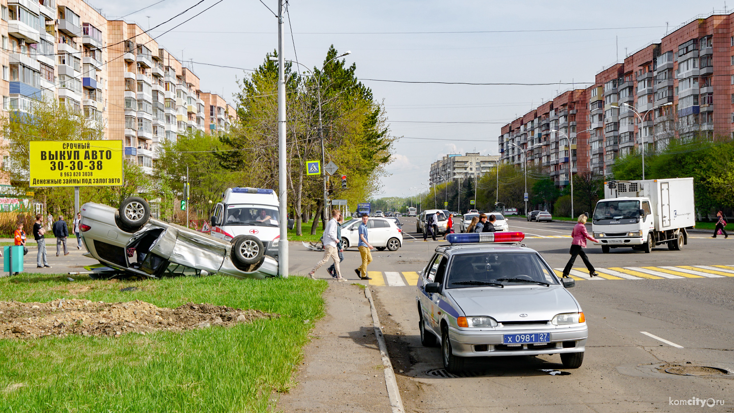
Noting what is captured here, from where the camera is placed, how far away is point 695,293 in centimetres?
1397

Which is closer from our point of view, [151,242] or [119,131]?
[151,242]

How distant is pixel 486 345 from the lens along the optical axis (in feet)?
22.0

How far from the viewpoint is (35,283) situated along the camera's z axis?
589 inches

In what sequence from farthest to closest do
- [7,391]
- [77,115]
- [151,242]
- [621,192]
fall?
[77,115] → [621,192] → [151,242] → [7,391]

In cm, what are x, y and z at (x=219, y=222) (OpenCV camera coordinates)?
(-502, 55, 2105)

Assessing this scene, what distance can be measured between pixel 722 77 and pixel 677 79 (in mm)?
6338

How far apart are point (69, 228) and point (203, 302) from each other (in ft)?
132

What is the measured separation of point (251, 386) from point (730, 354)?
593 cm

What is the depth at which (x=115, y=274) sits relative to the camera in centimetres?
1517

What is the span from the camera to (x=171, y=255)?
1391cm

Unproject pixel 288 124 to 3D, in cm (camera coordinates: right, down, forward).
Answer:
(-541, -560, 4234)

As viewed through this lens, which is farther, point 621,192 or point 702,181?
point 702,181

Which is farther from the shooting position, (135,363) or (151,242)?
(151,242)

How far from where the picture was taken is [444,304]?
7.41 meters

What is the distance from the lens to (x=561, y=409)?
5637mm

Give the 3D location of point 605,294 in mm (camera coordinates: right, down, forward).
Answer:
(5431, 2003, 14070)

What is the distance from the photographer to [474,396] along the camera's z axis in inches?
241

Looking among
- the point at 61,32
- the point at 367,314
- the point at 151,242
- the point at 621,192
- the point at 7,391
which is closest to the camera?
the point at 7,391

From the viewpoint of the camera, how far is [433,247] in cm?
3125

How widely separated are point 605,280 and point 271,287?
9532 mm

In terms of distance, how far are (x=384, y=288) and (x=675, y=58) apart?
7281 centimetres

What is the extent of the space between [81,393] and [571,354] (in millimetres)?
5064
